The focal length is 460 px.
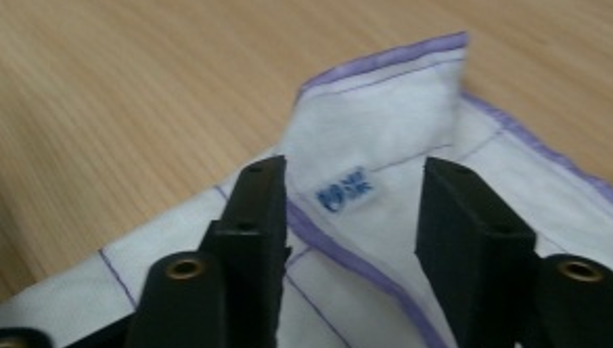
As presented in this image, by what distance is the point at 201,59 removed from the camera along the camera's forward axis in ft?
0.772

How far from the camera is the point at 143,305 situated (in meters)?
0.063

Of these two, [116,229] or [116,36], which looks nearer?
[116,229]

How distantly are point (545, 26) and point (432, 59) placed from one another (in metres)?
0.094

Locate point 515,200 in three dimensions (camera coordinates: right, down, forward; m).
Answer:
(0.085, 0.011, 0.184)

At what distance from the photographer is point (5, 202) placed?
0.179m

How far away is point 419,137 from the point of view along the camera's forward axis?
0.645 ft

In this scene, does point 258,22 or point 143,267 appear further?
point 258,22

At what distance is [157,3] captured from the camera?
0.870 ft

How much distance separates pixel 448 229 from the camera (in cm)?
8.4

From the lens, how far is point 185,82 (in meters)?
0.225

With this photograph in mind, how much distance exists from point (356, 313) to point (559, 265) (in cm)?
9.6

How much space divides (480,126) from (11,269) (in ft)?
0.657

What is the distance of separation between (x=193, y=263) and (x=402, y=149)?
0.136m

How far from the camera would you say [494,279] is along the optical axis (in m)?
0.072

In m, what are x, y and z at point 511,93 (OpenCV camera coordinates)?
(0.102, -0.040, 0.225)

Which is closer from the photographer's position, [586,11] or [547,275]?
[547,275]
